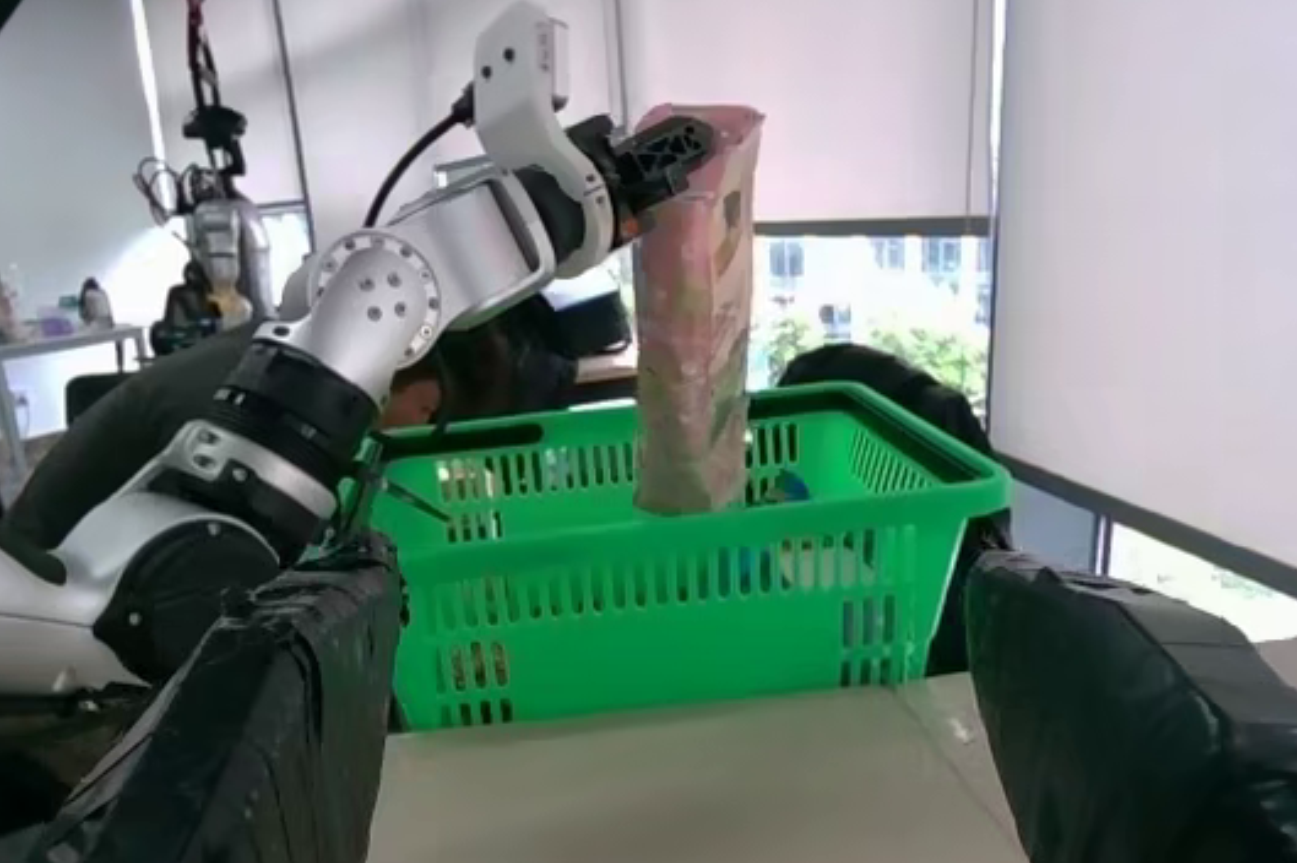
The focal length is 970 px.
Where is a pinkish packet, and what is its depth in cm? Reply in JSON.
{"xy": [695, 256], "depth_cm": 48.1}
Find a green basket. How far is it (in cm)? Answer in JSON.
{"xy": [557, 599], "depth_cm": 58.9}
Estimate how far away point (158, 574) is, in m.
0.333
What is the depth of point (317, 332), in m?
0.379
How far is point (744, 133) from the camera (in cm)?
46.7
